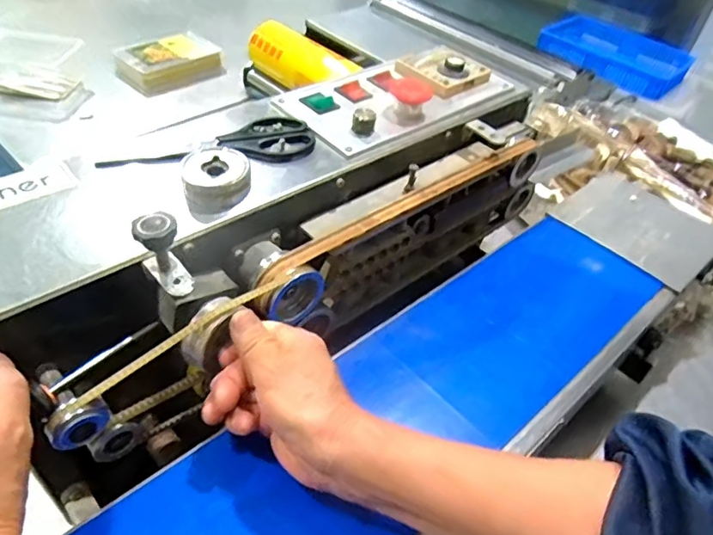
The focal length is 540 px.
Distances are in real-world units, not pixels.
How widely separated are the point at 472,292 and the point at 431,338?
0.074 meters

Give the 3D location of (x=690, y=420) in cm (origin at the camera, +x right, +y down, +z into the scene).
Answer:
(38.3, 17.5, 61.5)

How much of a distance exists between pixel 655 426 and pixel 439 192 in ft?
0.805

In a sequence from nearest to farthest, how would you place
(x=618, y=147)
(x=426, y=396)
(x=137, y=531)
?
1. (x=137, y=531)
2. (x=426, y=396)
3. (x=618, y=147)

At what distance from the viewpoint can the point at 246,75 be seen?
1022 millimetres

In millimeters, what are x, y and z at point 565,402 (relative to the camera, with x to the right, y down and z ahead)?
(165, 107, 423)

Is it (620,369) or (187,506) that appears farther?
(620,369)

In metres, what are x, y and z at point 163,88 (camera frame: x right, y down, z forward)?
(-0.359, -0.333, 0.999)

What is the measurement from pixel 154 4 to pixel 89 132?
0.720 m

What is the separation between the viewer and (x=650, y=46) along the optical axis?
2.433 m

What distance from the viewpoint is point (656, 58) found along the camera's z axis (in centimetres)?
244.1

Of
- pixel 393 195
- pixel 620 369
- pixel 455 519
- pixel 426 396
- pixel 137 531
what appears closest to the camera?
pixel 455 519

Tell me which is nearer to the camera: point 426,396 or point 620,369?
point 426,396

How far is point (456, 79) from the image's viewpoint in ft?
1.748

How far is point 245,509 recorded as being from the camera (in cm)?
33.8

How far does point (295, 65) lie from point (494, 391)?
0.705 meters

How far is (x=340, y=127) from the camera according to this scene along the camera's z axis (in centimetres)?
46.8

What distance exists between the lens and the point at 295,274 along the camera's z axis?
0.378m

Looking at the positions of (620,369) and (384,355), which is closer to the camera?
(384,355)

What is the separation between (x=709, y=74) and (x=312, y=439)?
8.182 feet

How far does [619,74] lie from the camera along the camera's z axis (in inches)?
92.23

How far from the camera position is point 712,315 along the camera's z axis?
70.0 cm

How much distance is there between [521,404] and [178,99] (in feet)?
2.711
